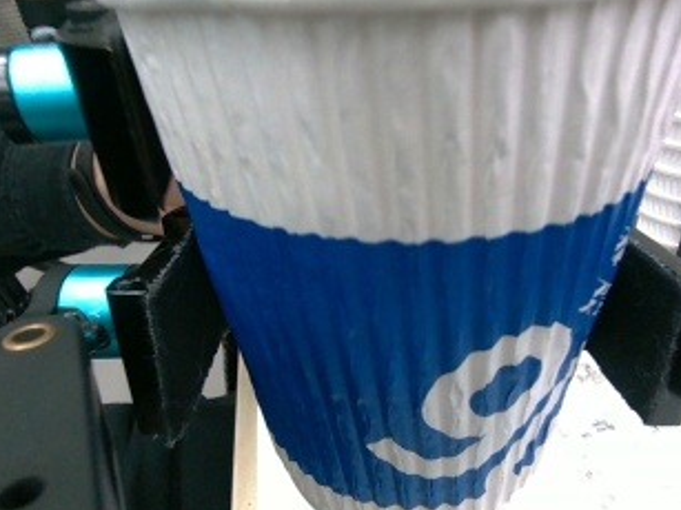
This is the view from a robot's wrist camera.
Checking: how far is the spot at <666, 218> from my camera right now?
26.3 centimetres
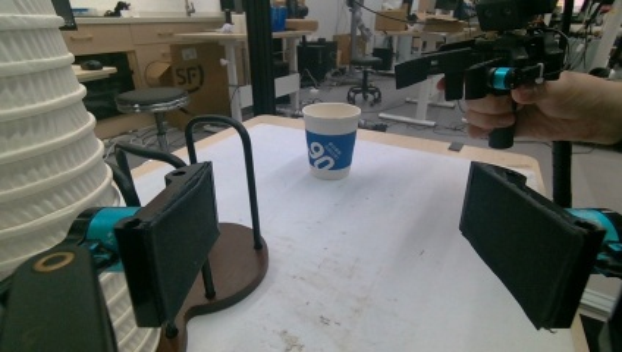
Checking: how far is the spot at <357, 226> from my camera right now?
34.7 centimetres
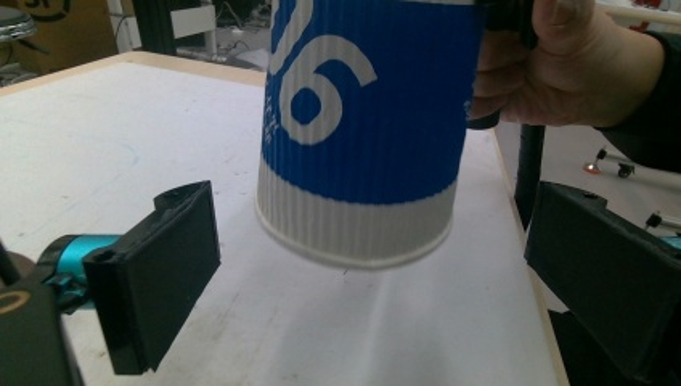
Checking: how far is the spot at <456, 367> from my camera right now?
16.7 centimetres
